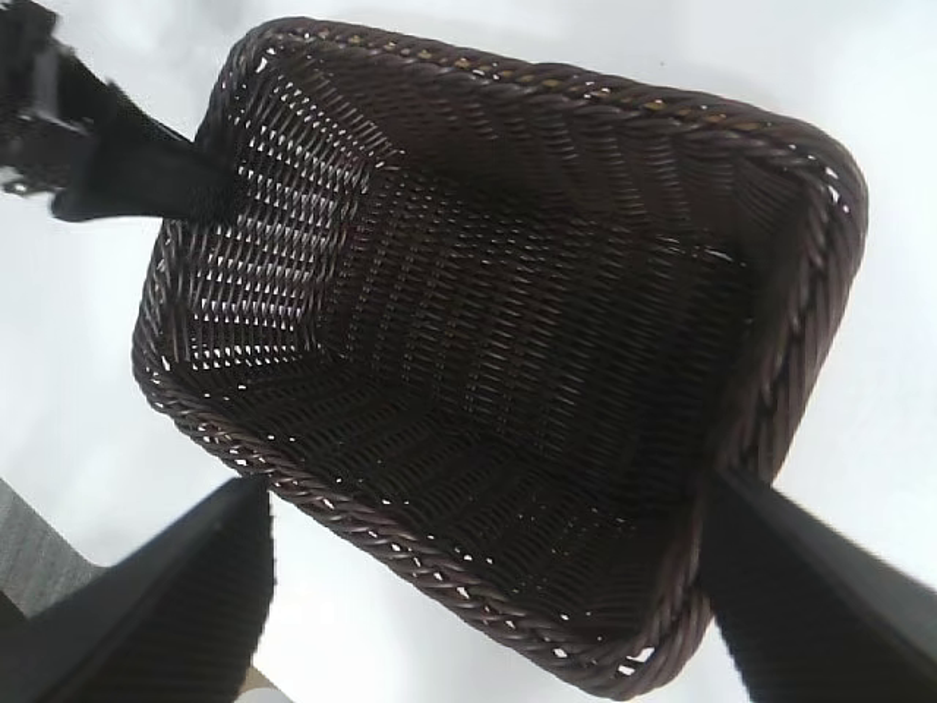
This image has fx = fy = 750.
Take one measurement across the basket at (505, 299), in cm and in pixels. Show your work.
Physical span ≈ 19.2 cm
Opposite edges: (383, 562), (581, 69)
Span in pixels = sqrt((581 - 383)^2 + (562 - 69)^2) = 531 px
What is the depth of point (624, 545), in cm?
30.6
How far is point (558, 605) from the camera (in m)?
0.250
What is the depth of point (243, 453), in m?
0.322
